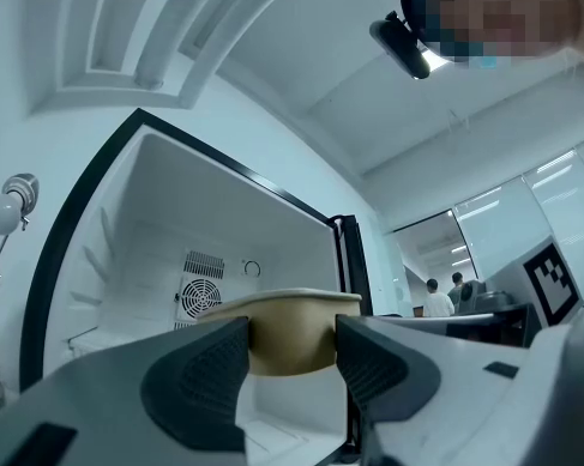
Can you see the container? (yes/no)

yes

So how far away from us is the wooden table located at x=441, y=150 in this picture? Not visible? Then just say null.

null

